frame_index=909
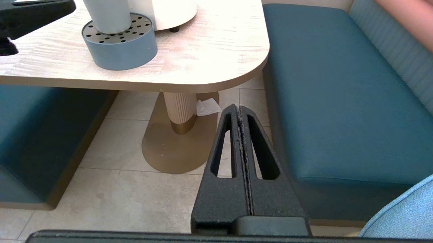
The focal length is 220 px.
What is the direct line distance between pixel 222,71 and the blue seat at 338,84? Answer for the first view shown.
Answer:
~0.582 meters.
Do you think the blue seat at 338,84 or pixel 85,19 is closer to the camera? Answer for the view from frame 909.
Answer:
Pixel 85,19.
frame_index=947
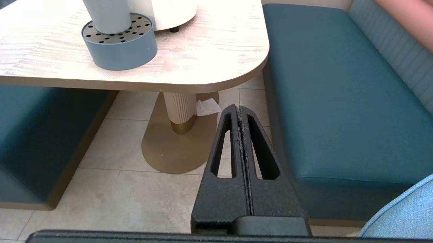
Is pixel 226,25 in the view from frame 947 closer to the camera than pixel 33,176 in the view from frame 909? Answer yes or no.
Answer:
Yes.
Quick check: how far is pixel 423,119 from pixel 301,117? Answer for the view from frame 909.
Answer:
~0.374 meters.
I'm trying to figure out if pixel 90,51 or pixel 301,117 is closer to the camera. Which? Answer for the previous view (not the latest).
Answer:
Pixel 90,51.
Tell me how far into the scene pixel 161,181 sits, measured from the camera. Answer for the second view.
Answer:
~0.989 meters.
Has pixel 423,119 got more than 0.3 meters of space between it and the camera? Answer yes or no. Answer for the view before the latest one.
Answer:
Yes.
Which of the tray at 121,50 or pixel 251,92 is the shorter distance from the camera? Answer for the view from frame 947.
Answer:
The tray at 121,50.
